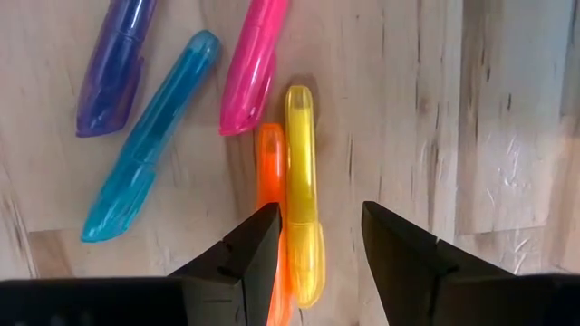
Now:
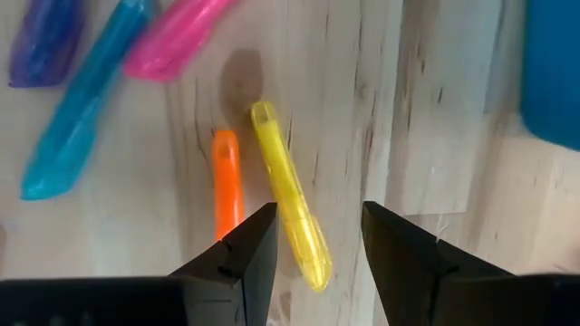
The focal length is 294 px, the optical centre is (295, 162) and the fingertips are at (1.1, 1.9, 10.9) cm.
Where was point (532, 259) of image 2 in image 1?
out of view
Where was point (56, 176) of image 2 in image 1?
[115, 218]
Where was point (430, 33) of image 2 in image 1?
[496, 34]
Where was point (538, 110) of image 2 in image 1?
out of view
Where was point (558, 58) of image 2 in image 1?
out of view
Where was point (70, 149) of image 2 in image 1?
[130, 192]
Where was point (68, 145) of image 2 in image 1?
[130, 187]
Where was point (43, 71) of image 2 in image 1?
[106, 118]
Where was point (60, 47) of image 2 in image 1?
[120, 93]
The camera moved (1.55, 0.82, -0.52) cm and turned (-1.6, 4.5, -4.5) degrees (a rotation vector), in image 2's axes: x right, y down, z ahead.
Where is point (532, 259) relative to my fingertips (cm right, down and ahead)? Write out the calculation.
Match in image 1: out of view, so can't triangulate
Depth: about 16.2 cm
Right of the camera: about 13.3 cm
Down from the camera: about 5.4 cm
From the fingertips = (right, down, depth) - fingertips = (13.3, 5.4, 16.2) - (1.1, 1.9, 10.9) = (12.2, 3.5, 5.3) cm
Between the fingers? no
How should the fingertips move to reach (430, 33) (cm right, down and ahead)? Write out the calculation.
Match in image 1: (496, 34)
Lens distortion: small
Corrected for the turn = (496, 34) rotated by (1.6, -4.5, 4.5) degrees = (475, 46)
Shift in x = 475 - 430 = 45 px
Pixels from centre = 475 - 295 = 180 px
Depth = (focal length * move right - pixels from centre * move ahead) / shift = (294 * 1.55 - 180 * (-0.52)) / 45 = (455.7 - (-93.6)) / 45 = 549.3 / 45 = 12.2 cm
Right of the camera = (x - centre x) * depth / focal length = (430 - 295) * 12.2 / 294 = 5.6 cm
Down from the camera = (y - centre y) * depth / focal length = (33 - 162) * 12.2 / 294 = -5.4 cm
From the fingertips = (right, down, depth) - fingertips = (5.6, -5.4, 12.2) - (1.1, 1.9, 10.9) = (4.5, -7.3, 1.3) cm
Between the fingers? no
